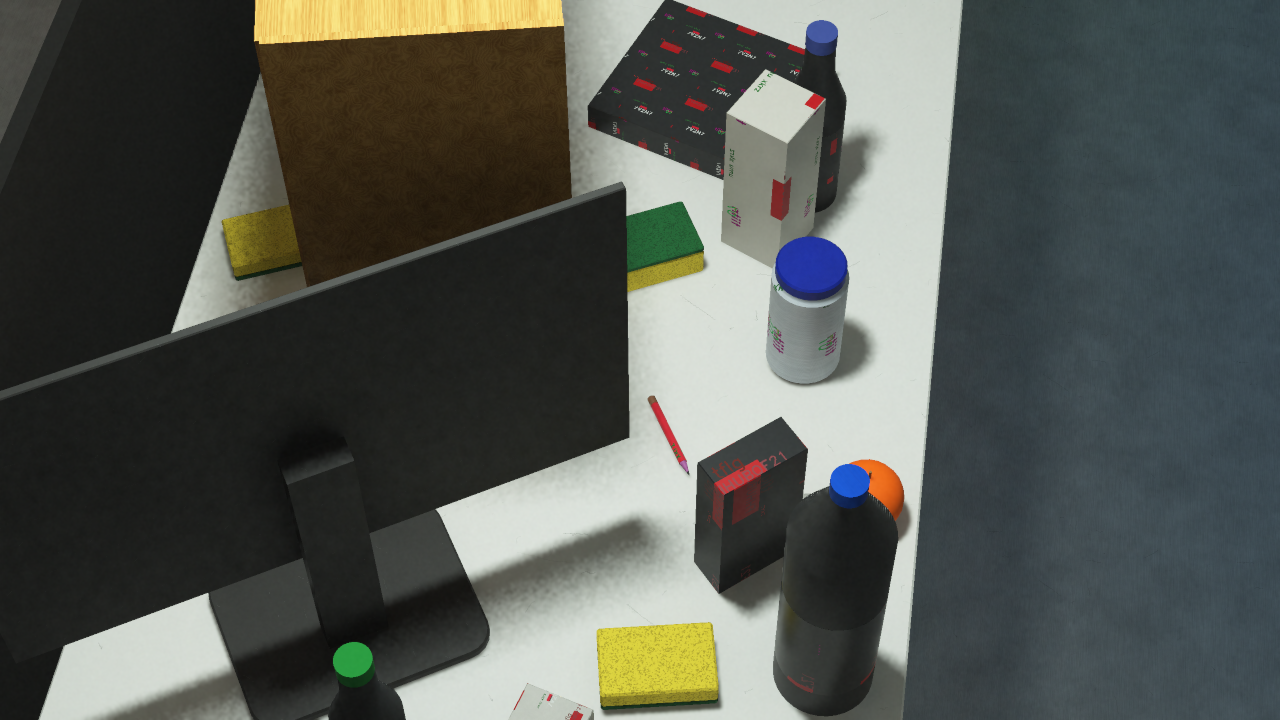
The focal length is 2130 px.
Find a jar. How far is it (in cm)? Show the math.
Pixel: (807, 309)
Edge pixels: (769, 305), (844, 314)
Apparent size = sqrt((844 - 769)^2 + (314 - 305)^2) = 76 px
Actual size ≈ 6.9 cm
Depth = focal length * actual size / apparent size = 2130 * 6.9 / 76 = 193.4 cm
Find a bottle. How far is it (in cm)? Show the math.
Pixel: (833, 595)
Edge pixels: (781, 580), (887, 599)
Apparent size = sqrt((887 - 781)^2 + (599 - 580)^2) = 108 px
Actual size ≈ 8.6 cm
Depth = focal length * actual size / apparent size = 2130 * 8.6 / 108 = 169.6 cm
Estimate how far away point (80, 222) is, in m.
2.207
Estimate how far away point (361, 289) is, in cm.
154.7
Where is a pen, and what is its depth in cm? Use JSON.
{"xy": [668, 433], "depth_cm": 200.3}
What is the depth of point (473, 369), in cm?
168.2
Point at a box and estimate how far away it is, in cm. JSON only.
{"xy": [686, 84], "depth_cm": 222.6}
